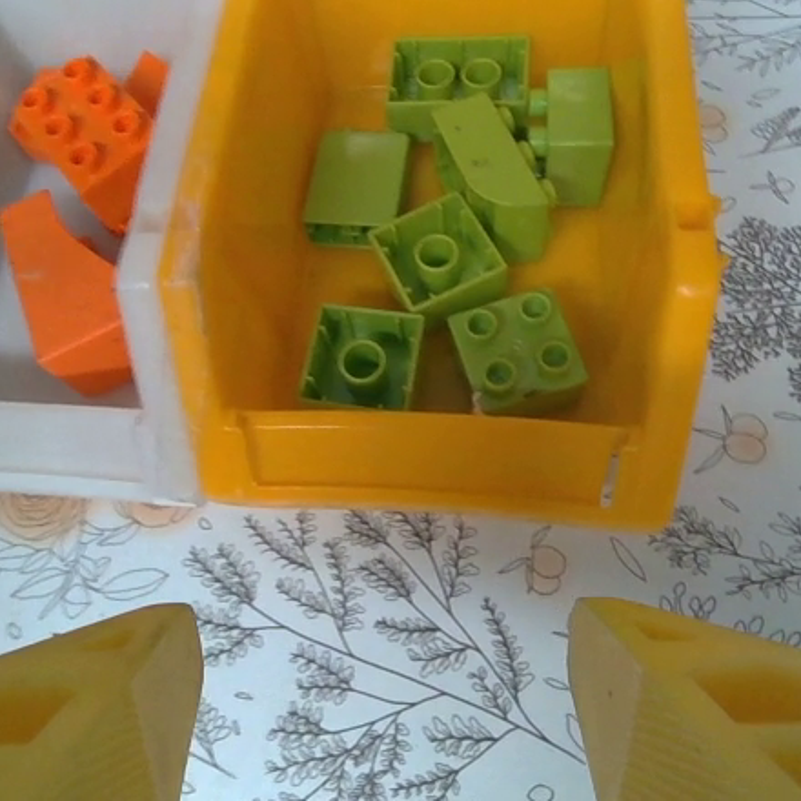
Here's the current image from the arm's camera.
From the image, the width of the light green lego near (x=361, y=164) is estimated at 3.1 centimeters.
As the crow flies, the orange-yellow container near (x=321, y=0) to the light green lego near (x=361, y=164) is 5.6 centimeters.
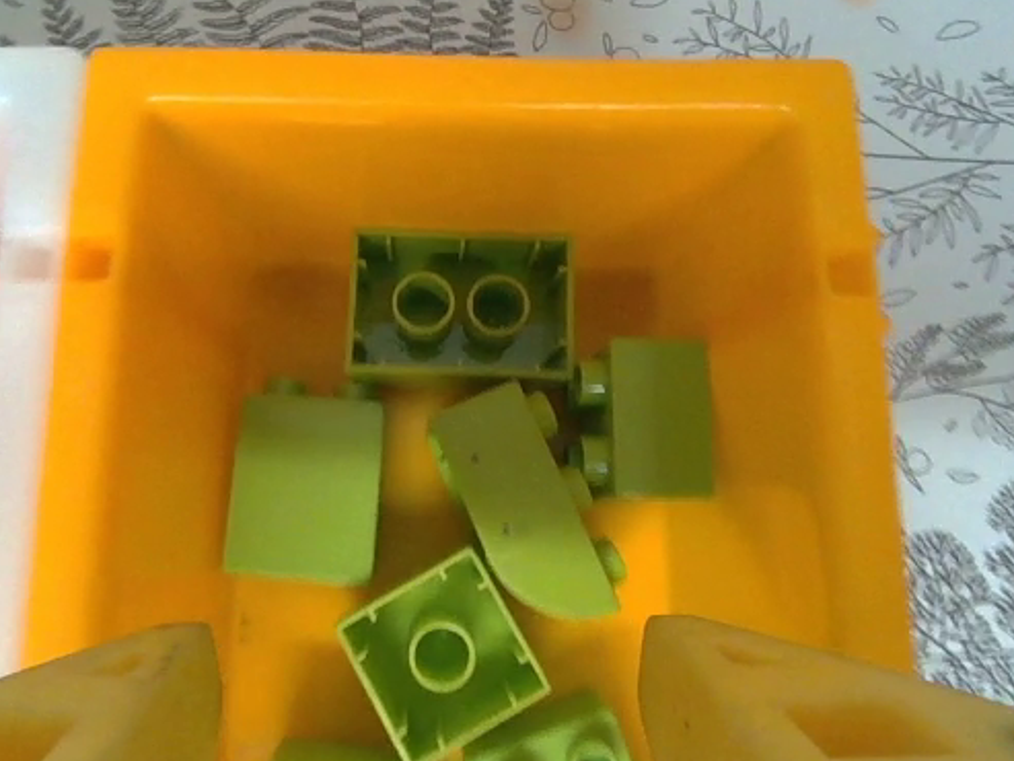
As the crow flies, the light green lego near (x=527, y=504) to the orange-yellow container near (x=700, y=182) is 6.7 centimeters.
